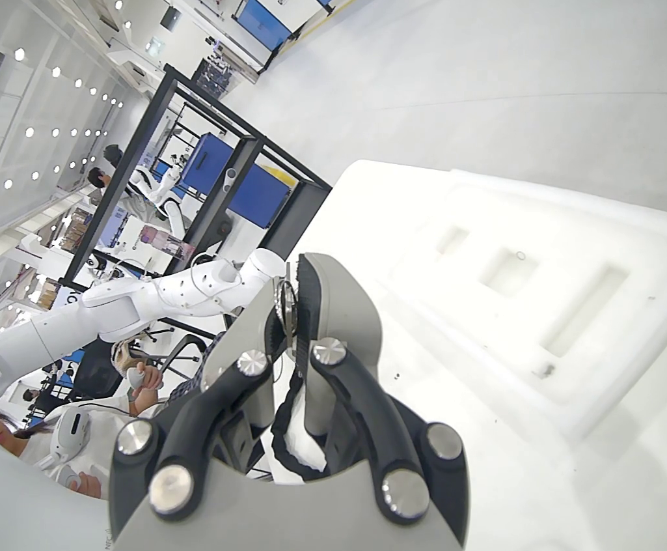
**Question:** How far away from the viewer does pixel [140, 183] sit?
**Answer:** Approx. 98.1 inches

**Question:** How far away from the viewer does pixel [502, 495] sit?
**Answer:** Approx. 12.1 inches

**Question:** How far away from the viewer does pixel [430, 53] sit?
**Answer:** Approx. 74.7 inches

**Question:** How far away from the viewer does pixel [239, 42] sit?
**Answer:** Approx. 182.7 inches

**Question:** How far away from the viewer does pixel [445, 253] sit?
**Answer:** Approx. 17.5 inches

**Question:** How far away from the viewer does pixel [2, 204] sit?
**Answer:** Approx. 176.4 inches

